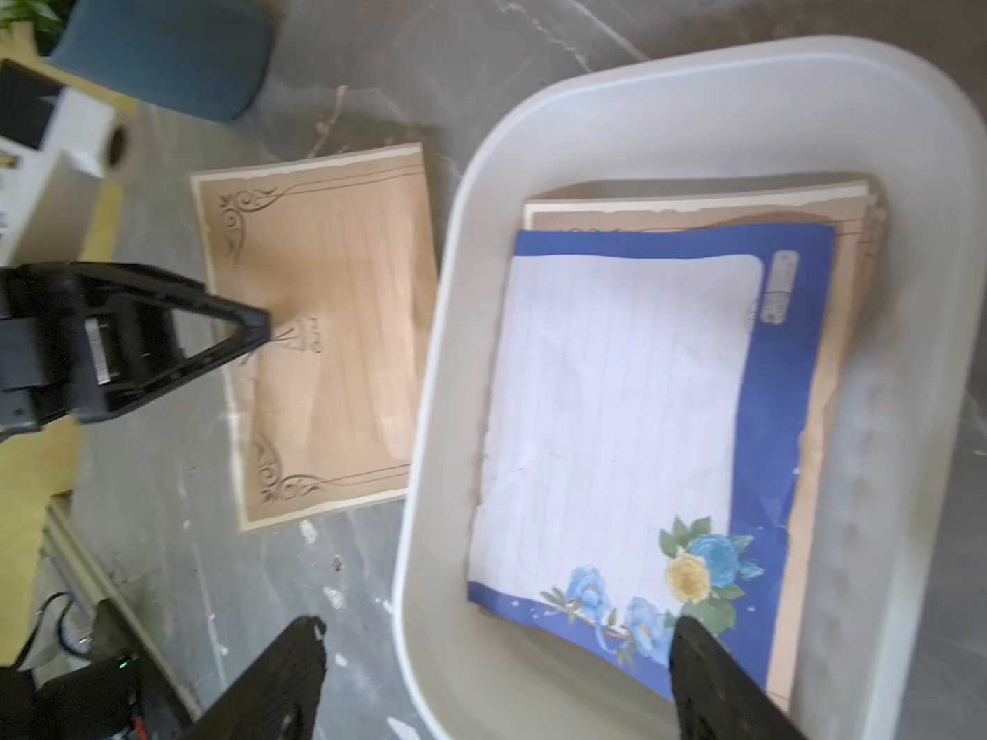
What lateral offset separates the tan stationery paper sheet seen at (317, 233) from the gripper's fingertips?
100 millimeters to the left

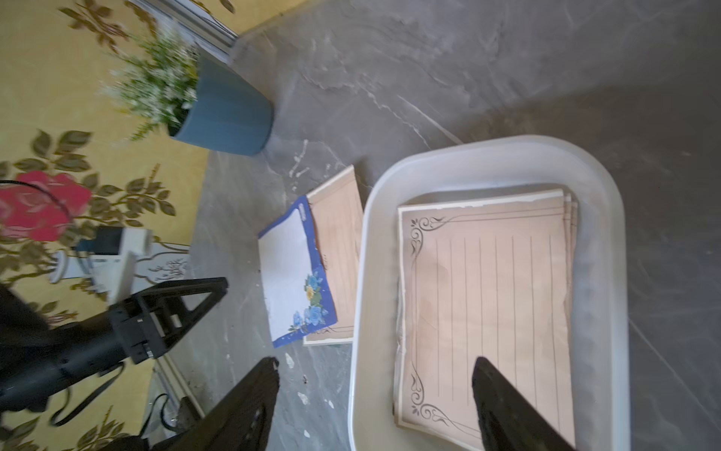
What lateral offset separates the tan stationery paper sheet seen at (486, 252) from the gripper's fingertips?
96 millimeters to the right

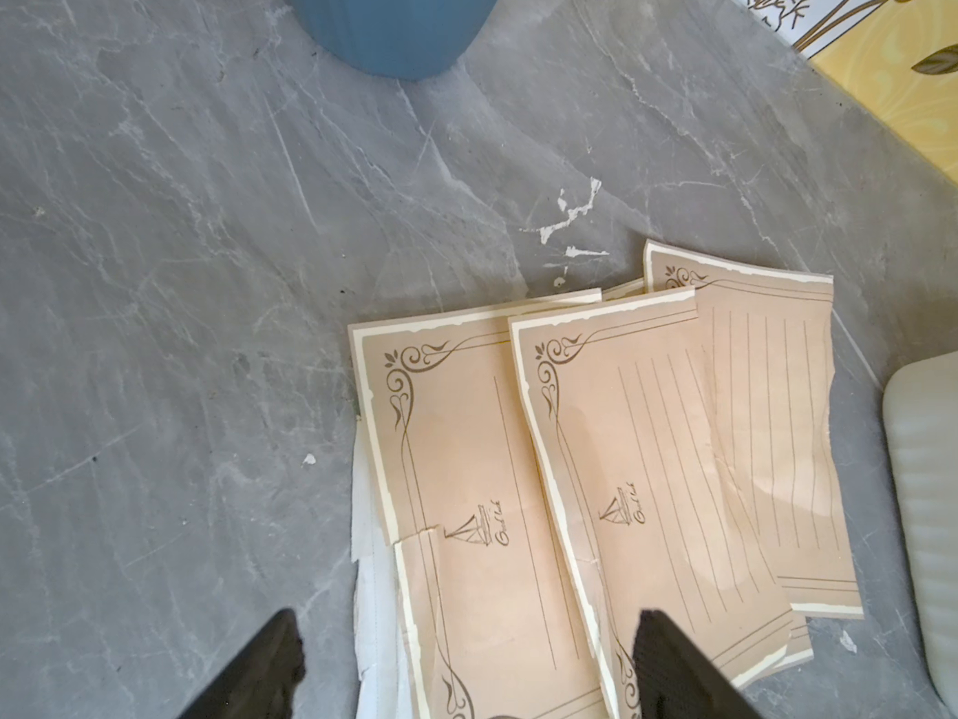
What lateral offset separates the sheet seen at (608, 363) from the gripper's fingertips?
73 millimeters to the right

